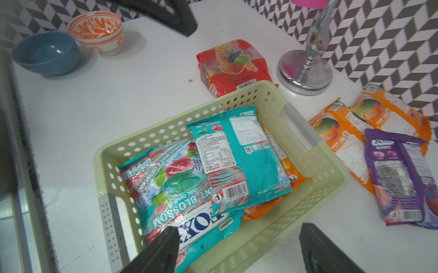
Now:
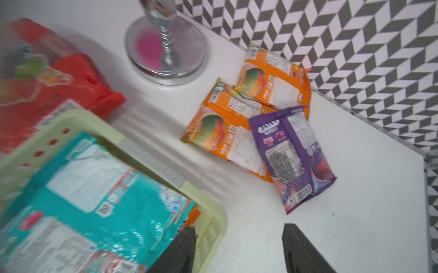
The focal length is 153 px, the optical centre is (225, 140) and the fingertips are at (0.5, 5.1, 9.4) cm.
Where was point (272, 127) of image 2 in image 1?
[386, 144]
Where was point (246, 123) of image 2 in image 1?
[358, 134]
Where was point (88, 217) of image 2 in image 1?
[239, 147]
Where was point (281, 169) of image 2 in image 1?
[389, 181]
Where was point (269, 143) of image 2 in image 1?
[379, 156]
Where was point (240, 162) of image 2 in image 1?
[346, 161]
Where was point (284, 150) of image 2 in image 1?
[396, 167]
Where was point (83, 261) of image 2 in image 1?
[227, 165]
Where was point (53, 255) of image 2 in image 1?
[217, 150]
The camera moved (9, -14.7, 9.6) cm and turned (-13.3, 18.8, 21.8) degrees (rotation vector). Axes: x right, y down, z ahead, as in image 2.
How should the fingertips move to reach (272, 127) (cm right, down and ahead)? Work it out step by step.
Same point in image 1: (386, 144)
Lens distortion: small
Without the rotation = (386, 144) rotated by (13.3, -18.8, -21.8) degrees = (298, 70)
Disparity in y = 70 - 127 = -57 px
Pixels from centre = 70 - 140 = -70 px
Depth = (focal length * move down - pixels from centre * move ahead) / disparity = (153 * (-14.7) - (-70) * 9.6) / (-57) = (-2249.1 - (-672)) / (-57) = -1577.1 / (-57) = 27.7 cm
Right of the camera = (x - centre x) * depth / focal length = (272 - 225) * 27.7 / 153 = 8.5 cm
Down from the camera = (y - centre y) * depth / focal length = (127 - 140) * 27.7 / 153 = -2.4 cm
Offset = (right, down, depth) - fingertips = (8.5, -2.4, 27.7) - (0.5, 5.1, 9.4) = (8.0, -7.5, 18.3) cm
Would the fingertips close on that exact spot? no
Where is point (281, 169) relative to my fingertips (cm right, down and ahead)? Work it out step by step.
Same point in image 1: (389, 181)
Lens distortion: small
Without the rotation = (389, 181) rotated by (13.3, -18.8, -21.8) degrees = (305, 99)
Disparity in y = 99 - 169 = -70 px
Pixels from centre = 99 - 140 = -41 px
Depth = (focal length * move down - pixels from centre * move ahead) / disparity = (153 * (-14.7) - (-41) * 9.6) / (-70) = (-2249.1 - (-393.6)) / (-70) = -1855.5 / (-70) = 26.5 cm
Right of the camera ~ 9.7 cm
Down from the camera ~ 4.6 cm
Offset = (right, down, depth) - fingertips = (9.7, 4.6, 26.5) - (0.5, 5.1, 9.4) = (9.2, -0.5, 17.1) cm
Would the fingertips close on that exact spot? no
